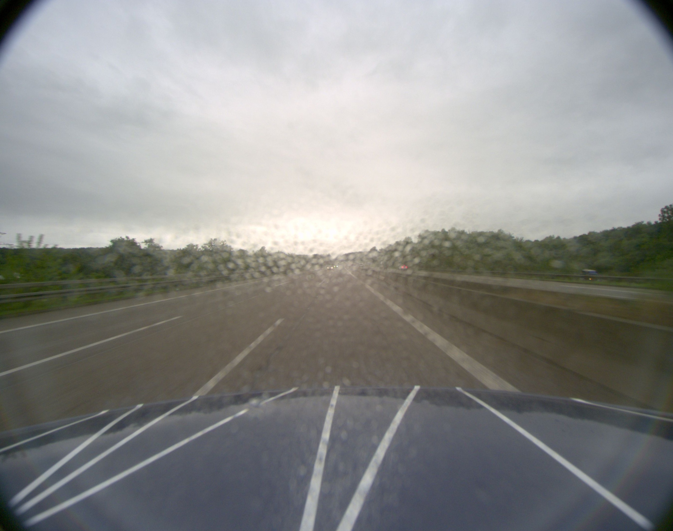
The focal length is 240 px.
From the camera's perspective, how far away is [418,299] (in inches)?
377

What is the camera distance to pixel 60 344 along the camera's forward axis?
5.70 m

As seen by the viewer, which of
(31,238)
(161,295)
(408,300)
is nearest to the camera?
(408,300)

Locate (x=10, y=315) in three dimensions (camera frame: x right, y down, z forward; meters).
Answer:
(-12.39, 1.79, 8.95)

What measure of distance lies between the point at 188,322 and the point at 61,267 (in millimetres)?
19811

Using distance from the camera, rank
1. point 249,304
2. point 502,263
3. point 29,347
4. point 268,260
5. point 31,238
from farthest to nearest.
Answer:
point 502,263 > point 268,260 > point 31,238 > point 249,304 > point 29,347

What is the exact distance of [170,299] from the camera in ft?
44.4

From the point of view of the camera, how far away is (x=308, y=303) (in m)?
10.6

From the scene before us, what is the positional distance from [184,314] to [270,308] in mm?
3168

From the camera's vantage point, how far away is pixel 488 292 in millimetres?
7853

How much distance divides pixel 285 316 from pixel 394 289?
8.42m

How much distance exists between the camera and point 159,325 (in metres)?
7.26

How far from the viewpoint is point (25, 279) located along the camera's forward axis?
16.9m

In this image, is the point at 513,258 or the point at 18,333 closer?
the point at 18,333

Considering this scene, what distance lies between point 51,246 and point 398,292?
2813 cm

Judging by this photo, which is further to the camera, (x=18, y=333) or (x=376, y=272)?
(x=376, y=272)

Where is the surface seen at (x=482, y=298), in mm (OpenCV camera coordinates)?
(4924, 1046, 8045)

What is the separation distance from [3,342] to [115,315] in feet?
10.5

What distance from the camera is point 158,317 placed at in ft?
28.3

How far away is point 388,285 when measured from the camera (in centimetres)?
1691

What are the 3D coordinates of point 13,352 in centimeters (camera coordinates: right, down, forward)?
(-716, 186, 521)

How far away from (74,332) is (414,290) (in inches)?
462

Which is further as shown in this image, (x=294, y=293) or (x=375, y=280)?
(x=375, y=280)
